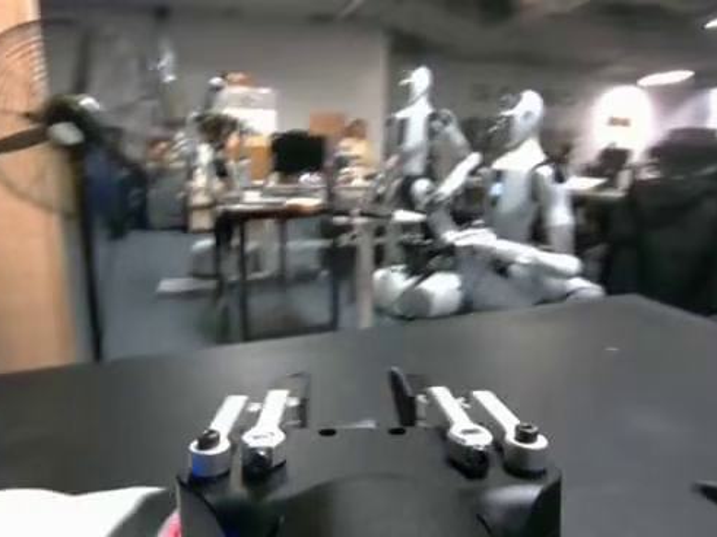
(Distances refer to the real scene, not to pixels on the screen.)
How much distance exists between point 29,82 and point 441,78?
673.8 cm

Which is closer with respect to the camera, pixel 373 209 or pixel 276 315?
pixel 373 209

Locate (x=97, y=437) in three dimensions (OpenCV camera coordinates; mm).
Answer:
(-228, 147, 404)

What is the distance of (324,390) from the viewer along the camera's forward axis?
19.90 inches

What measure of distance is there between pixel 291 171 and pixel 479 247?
98.35 inches

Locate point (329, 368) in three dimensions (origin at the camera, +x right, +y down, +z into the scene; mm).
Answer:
(-35, 116, 555)

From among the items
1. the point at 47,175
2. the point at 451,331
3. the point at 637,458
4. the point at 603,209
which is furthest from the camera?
the point at 603,209

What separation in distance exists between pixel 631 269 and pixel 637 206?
0.324 metres

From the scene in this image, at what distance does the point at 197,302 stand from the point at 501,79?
5.960m

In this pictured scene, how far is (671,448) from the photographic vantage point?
433 millimetres

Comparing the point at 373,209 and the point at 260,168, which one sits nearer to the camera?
the point at 373,209

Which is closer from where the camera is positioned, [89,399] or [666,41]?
[89,399]

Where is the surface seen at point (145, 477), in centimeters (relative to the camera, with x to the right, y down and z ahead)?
(-16.5, 16.1, 35.9)

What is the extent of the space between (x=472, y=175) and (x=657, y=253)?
40.44 inches

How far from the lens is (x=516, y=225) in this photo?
79.03 inches

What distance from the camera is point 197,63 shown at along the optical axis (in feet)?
21.166

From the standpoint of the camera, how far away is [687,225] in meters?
2.198

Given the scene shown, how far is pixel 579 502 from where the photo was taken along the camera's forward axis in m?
0.361

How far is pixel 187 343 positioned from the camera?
2532 mm

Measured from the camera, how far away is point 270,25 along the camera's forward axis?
6.681 m

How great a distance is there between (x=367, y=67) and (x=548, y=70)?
2.620 metres

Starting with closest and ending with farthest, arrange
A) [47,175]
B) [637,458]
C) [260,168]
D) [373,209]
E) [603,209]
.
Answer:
[637,458] → [47,175] → [373,209] → [603,209] → [260,168]

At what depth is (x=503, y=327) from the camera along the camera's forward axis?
0.705 meters
